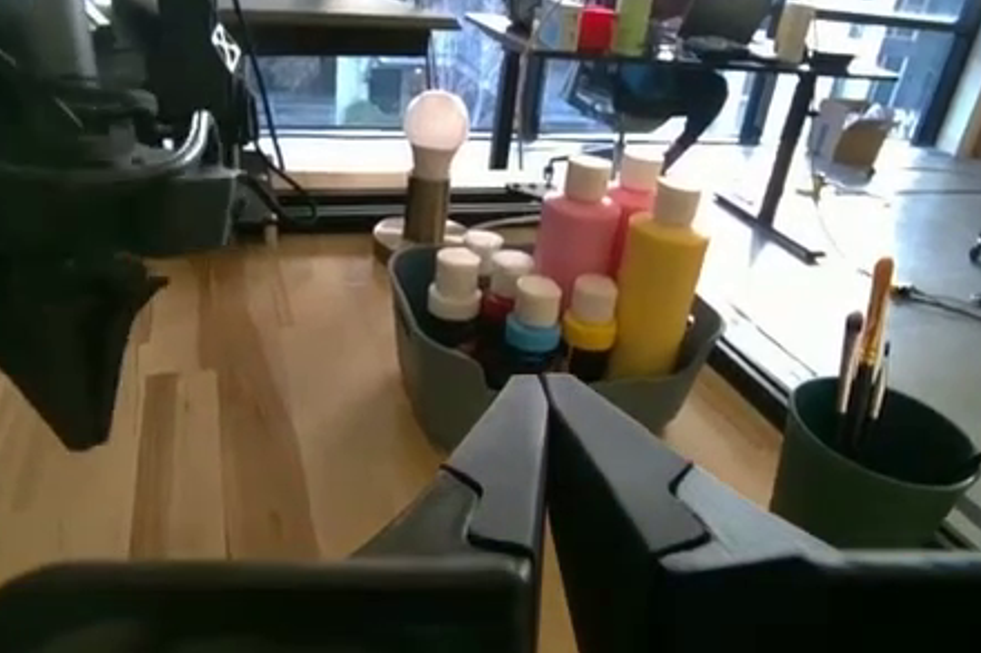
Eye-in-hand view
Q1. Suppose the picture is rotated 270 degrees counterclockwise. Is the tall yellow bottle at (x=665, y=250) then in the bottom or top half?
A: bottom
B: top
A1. A

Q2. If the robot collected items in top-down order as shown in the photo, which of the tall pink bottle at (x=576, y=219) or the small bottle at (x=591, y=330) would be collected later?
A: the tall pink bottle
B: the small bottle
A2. B

